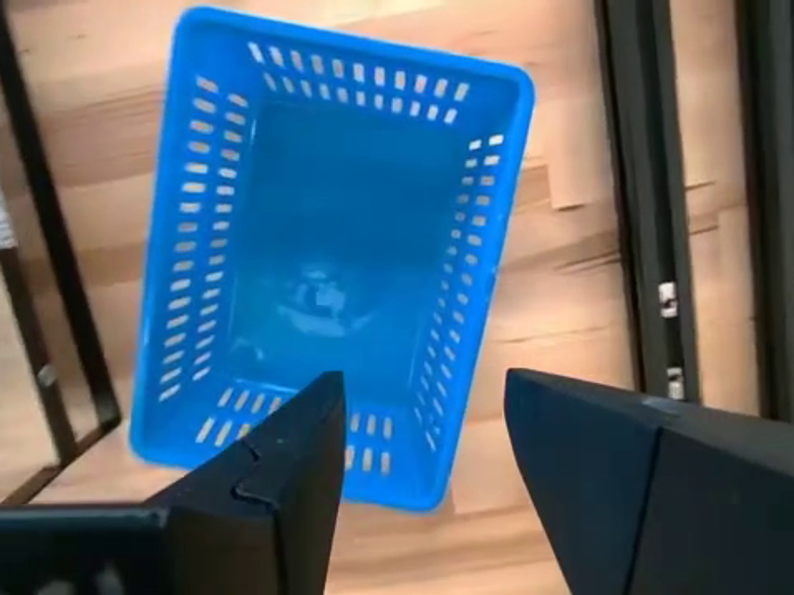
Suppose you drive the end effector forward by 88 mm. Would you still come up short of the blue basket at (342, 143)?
Yes

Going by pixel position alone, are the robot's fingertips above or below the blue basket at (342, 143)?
Below

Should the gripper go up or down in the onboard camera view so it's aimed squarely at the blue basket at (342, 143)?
up

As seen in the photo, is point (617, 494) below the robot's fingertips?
Yes

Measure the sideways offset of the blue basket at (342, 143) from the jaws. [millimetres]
left 27

